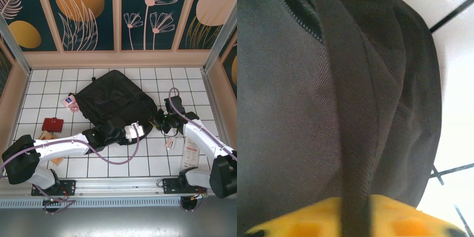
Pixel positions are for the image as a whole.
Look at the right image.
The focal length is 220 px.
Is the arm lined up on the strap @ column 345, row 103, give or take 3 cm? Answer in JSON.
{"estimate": false}
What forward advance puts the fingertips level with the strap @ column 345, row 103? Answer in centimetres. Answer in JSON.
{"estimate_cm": 1}
